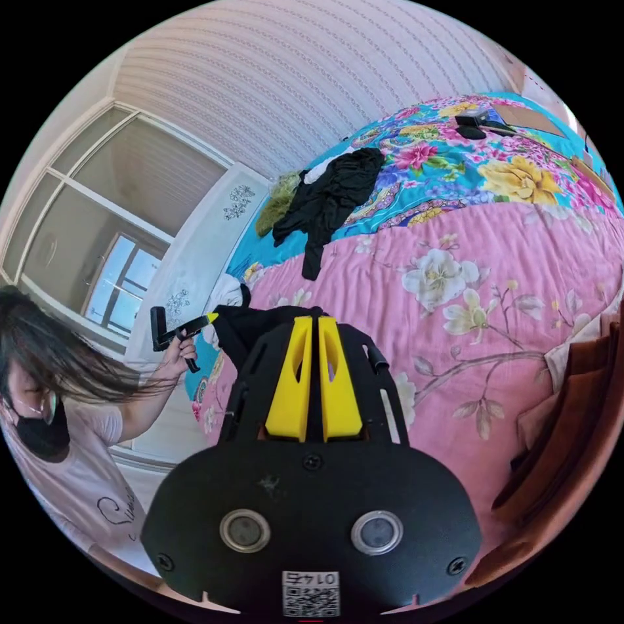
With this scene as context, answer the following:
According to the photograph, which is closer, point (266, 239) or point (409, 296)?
point (409, 296)

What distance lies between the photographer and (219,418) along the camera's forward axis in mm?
503

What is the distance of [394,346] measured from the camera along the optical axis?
0.798ft

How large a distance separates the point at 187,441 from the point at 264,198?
2.018 meters

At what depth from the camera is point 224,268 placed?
1.123 metres

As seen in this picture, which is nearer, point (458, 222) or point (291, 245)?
point (458, 222)

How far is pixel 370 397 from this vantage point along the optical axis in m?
0.067

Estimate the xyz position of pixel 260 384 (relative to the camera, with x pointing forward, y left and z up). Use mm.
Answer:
(72, 22, -31)

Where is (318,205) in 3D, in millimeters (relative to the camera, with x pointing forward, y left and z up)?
(580, -22, 367)

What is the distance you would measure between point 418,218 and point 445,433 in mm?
362

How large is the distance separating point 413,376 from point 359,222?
0.363 meters

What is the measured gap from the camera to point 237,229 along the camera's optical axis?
1163 millimetres

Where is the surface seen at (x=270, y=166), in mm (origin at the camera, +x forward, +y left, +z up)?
(1166, 331, 1138)

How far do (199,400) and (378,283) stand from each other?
893 mm

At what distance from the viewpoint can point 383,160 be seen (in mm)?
442

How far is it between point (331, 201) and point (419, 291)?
42.1cm

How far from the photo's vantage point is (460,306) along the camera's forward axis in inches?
7.56

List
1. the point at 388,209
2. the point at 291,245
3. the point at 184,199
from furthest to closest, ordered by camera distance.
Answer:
the point at 184,199 → the point at 291,245 → the point at 388,209

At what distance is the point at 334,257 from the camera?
41.7 cm

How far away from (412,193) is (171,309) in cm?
125.9

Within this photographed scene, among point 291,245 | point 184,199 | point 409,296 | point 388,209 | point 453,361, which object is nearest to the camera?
point 453,361

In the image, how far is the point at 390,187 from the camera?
1.288 ft
